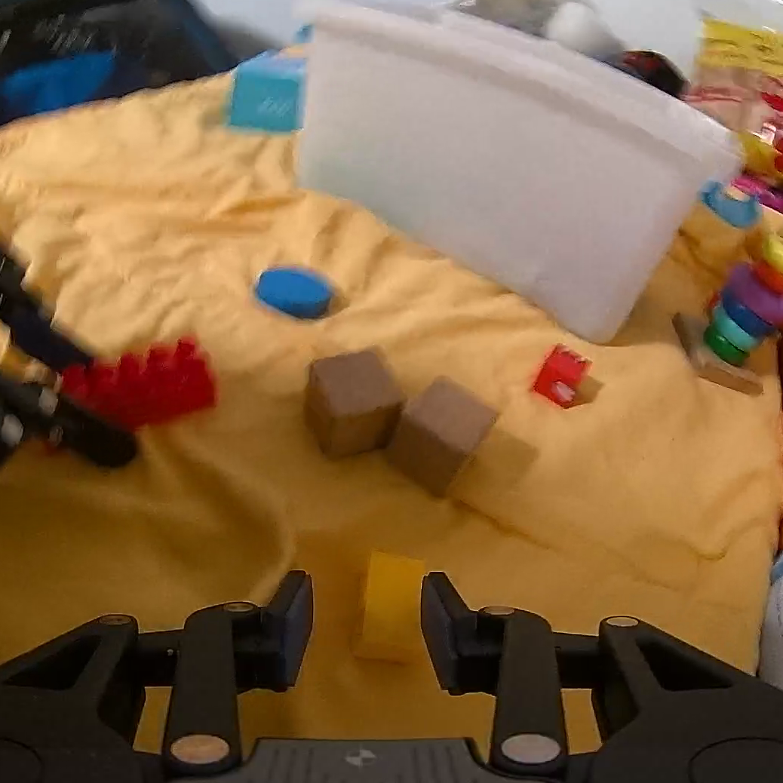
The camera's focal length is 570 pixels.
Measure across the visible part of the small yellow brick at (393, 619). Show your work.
Physical size ≈ 3.4 cm
Opposite edges: (388, 663), (402, 556)
Size in the image = √((402 − 388)² + (663 − 556)²) = 108 px
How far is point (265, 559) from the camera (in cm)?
17.7
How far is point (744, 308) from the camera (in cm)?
28.2
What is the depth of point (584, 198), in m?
0.25
